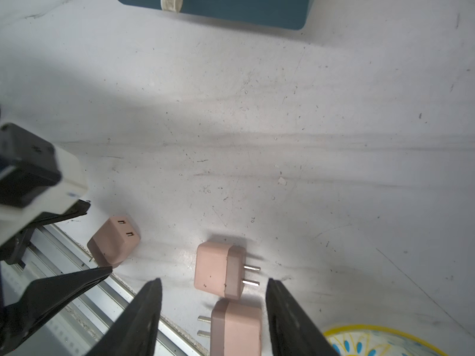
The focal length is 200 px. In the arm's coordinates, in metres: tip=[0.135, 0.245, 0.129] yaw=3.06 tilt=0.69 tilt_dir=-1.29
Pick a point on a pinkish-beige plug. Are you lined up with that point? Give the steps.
Pinkish-beige plug: at (115, 240)
Where the gripper would land if it went straight down: (244, 254)
Offset right in the image: about -0.144 m
Offset up in the image: about 0.008 m
Image right, in the arm's axes = (cos(yaw), sin(yaw)) = (cos(3.06), sin(3.06)) = (-0.997, 0.082)
Image up, in the arm's axes = (-sin(yaw), cos(yaw)) = (-0.082, -0.997)
Move = offset right * image right + offset up * image up = -0.144 * (-0.997, 0.082) + 0.008 * (-0.082, -0.997) = (0.143, -0.020) m
New position = tip + move = (0.135, 0.245) + (0.143, -0.020) = (0.278, 0.225) m
Distance to move = sqrt(0.143^2 + (-0.020)^2) = 0.144 m
Lined up (within 0.02 m)? 0.144 >= 0.02, so no
